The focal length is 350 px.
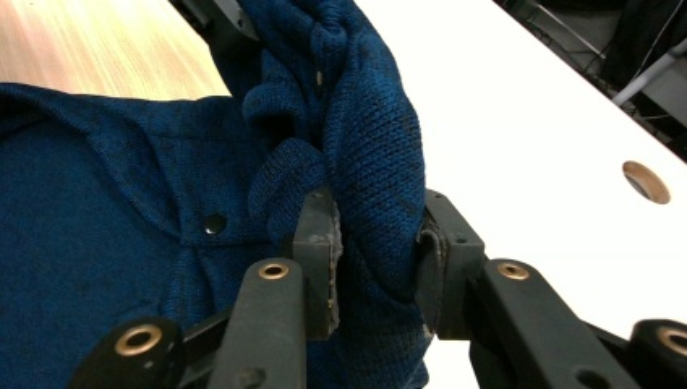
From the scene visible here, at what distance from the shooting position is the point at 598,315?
0.764 ft

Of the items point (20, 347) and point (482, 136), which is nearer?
point (20, 347)

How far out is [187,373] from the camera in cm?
6.2

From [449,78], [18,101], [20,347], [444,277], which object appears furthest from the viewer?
[449,78]

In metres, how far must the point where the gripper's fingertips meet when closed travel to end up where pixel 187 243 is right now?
0.11

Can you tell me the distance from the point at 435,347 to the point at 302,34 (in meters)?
0.17

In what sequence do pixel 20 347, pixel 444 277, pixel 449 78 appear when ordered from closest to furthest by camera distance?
1. pixel 444 277
2. pixel 20 347
3. pixel 449 78

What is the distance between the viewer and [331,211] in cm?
8.7

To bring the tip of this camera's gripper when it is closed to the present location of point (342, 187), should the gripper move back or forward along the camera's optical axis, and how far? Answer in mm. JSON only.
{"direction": "back", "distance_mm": 26}

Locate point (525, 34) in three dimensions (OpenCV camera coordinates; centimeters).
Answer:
(23.0, -20.0, 44.0)

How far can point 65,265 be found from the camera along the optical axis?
0.528 ft

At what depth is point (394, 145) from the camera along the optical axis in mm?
81

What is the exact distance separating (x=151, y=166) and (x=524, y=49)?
1.382 ft

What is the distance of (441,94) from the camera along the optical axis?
318mm

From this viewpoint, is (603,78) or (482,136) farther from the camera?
(603,78)

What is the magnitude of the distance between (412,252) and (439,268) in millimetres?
11

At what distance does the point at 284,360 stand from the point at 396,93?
6.1cm

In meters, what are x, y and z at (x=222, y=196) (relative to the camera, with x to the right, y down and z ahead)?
(-0.066, 0.002, 0.193)

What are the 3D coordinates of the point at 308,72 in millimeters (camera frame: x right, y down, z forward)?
(-10, -37, 107)

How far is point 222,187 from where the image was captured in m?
0.20

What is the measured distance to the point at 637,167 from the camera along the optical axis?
0.35m

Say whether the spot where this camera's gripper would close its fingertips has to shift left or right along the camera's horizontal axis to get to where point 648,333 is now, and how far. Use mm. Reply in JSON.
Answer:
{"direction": "right", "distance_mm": 41}

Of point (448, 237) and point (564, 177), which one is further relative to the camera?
point (564, 177)

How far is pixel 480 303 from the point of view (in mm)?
69

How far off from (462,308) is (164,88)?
23.9cm

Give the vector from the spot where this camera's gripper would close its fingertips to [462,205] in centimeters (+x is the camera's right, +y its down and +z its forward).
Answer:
(7.7, 0.1, 14.1)

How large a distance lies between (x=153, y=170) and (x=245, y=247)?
0.07 meters
